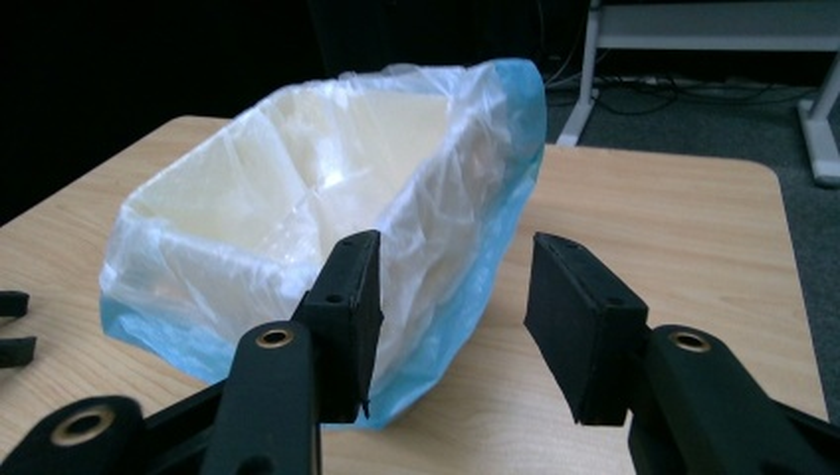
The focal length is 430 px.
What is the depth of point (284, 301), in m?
0.162
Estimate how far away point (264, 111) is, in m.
0.298
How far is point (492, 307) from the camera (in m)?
0.316
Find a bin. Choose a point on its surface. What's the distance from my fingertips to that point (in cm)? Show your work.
Where the fingertips would meet: at (453, 262), depth ≈ 11.2 cm
Bin: at (298, 189), depth ≈ 31.1 cm
Ahead = object depth - fingertip depth = 31.1 - 11.2 = 19.9 cm
Right of the fingertips ≈ -9.6 cm
Down from the fingertips ≈ -4.1 cm
Distance = √(ahead² + right² + down²) = √(19.9² + (-9.6)² + (-4.1)²) = 22.5 cm
